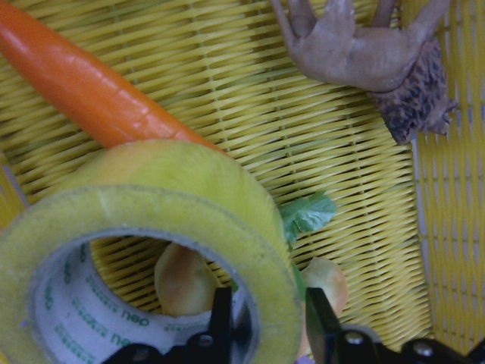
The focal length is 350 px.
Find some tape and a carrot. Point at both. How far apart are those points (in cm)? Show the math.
Tape: pixel (173, 182), depth ≈ 11.3 cm
Carrot: pixel (83, 91), depth ≈ 14.4 cm
Offset in the image plane ≈ 5.7 cm
Depth offset = 14.4 − 11.3 = 3.1 cm
Distance = √(offset in the image plane² + depth offset²) = √(5.7² + 3.1²) = 6.5 cm
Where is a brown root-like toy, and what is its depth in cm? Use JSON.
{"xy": [357, 45], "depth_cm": 16.2}
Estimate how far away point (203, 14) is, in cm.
16.9
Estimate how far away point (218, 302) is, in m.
0.136
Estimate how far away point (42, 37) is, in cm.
14.0
